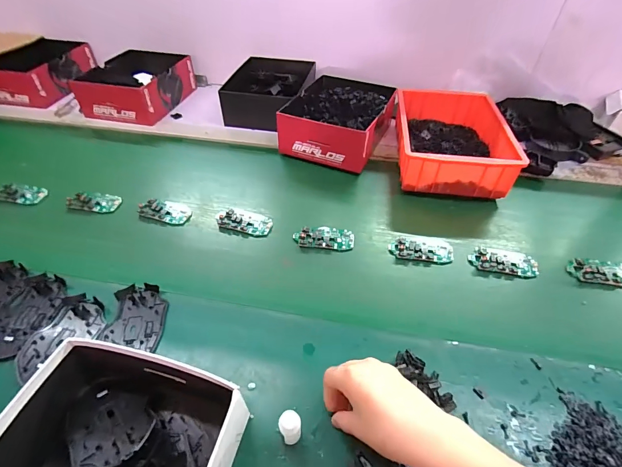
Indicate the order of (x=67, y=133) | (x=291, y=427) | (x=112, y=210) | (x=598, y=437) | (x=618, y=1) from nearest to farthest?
(x=291, y=427)
(x=598, y=437)
(x=112, y=210)
(x=618, y=1)
(x=67, y=133)

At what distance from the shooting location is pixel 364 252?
561mm

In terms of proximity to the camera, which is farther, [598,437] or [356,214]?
[356,214]

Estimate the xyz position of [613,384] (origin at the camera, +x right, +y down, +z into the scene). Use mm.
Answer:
(357, 178, 401)

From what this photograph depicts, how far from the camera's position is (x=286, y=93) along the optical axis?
84.4 cm

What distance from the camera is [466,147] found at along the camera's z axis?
716mm

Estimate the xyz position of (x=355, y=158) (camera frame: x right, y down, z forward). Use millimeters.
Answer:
(87, -147, 668)

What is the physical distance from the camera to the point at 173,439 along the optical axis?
0.347 m

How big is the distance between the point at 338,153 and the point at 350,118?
132mm

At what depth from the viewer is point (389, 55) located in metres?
0.896

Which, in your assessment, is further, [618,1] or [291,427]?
[618,1]

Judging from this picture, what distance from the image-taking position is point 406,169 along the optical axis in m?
0.612

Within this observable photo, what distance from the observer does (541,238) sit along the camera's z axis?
3.316 feet

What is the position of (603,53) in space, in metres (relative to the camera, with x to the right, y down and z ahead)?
(0.662, -0.407, 0.768)

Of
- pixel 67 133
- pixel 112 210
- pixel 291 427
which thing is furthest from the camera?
pixel 67 133

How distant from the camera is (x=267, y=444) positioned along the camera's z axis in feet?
1.177

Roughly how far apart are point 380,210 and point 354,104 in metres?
0.277

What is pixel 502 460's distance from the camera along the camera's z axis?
0.263m

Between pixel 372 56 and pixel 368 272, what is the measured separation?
25.83 inches

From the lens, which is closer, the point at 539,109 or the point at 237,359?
the point at 237,359

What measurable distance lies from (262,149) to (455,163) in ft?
1.380

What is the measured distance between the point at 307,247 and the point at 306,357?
0.187m

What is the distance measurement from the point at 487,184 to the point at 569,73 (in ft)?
1.488
